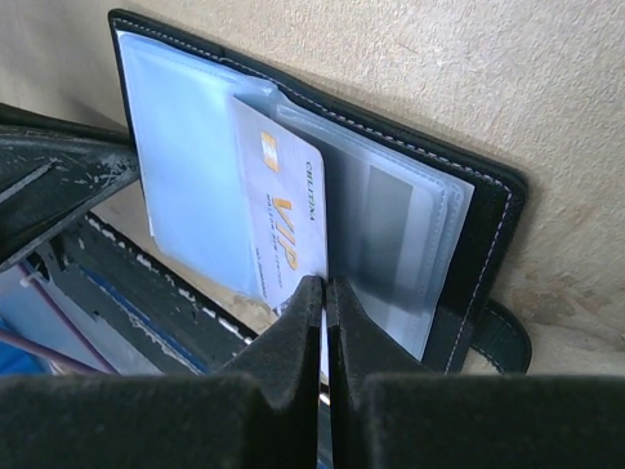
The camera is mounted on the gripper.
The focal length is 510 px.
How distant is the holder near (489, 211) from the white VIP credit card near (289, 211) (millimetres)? 62 mm
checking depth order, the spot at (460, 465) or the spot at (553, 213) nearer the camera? The spot at (460, 465)
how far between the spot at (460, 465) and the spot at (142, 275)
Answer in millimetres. 297 mm
